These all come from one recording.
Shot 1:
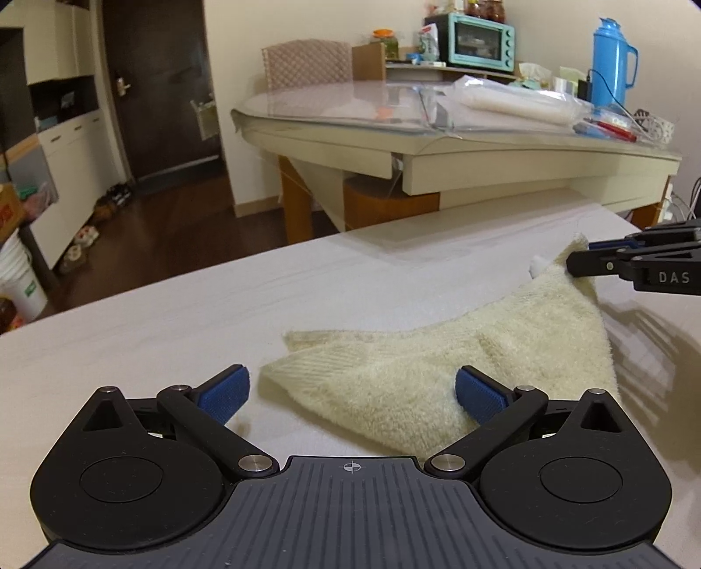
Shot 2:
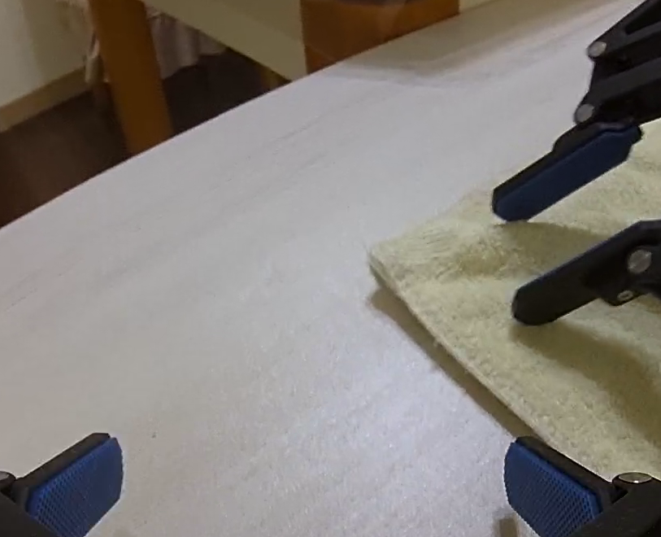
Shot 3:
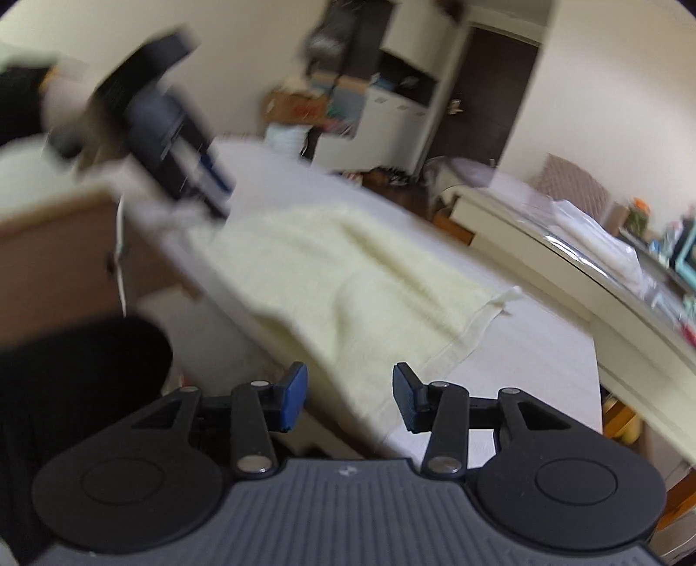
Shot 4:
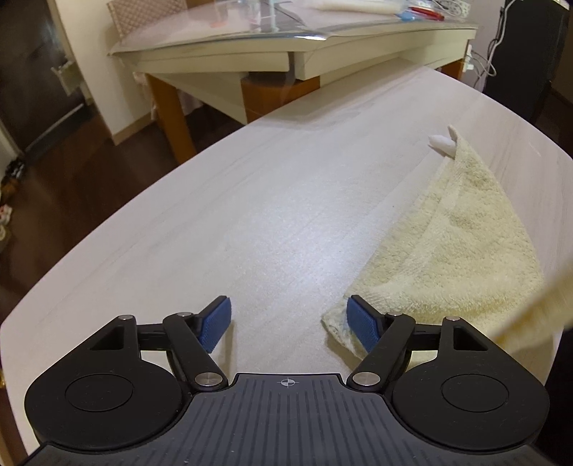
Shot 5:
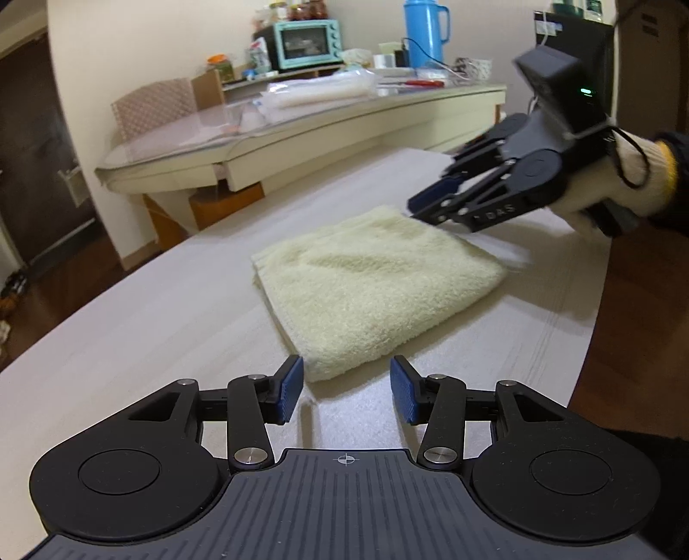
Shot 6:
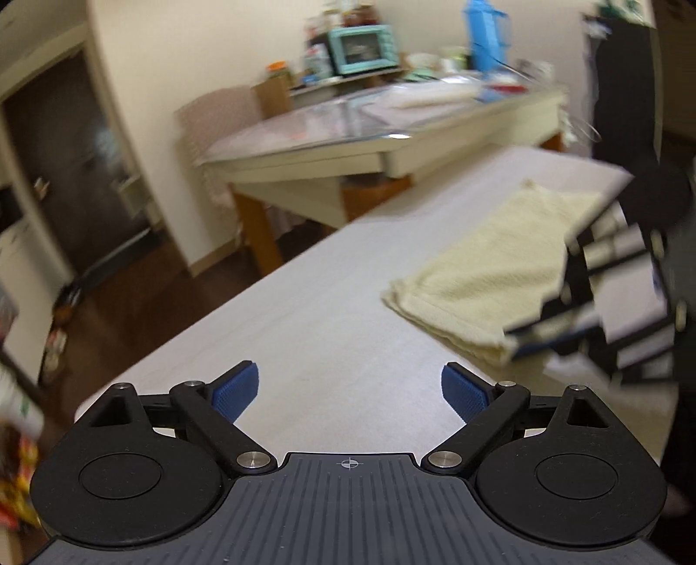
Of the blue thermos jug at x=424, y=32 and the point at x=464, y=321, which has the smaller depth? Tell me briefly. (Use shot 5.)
the point at x=464, y=321

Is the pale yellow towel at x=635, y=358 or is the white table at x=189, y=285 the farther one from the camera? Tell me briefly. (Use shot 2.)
The white table is farther.

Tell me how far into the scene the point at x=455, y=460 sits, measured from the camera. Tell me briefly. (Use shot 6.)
Estimated at 59 millimetres.

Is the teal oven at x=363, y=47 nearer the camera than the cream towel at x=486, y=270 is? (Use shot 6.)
No.

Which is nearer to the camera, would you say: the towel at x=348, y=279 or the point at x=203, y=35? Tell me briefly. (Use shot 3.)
Should be the towel at x=348, y=279.

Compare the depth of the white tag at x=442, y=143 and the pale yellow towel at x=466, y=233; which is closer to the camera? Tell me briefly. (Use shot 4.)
Should be the pale yellow towel.

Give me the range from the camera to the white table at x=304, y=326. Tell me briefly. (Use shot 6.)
Close to 274 millimetres.

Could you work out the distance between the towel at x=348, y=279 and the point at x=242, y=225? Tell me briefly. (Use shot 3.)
My estimate is 138 millimetres.

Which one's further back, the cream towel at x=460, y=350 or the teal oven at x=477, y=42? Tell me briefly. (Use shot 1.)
It would be the teal oven.

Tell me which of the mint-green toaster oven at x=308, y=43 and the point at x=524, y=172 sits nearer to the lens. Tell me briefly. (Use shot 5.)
Going with the point at x=524, y=172.

